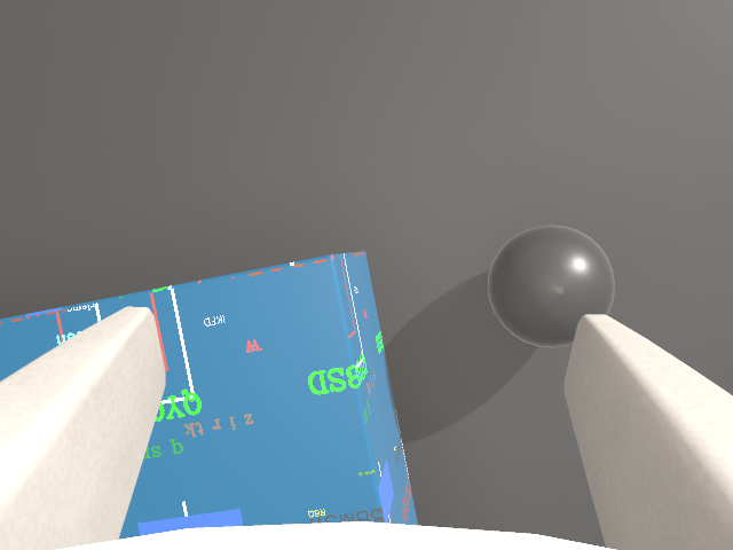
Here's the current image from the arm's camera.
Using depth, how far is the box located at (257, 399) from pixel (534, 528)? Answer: 12cm
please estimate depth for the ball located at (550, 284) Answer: 19cm
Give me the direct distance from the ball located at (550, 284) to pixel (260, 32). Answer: 14cm
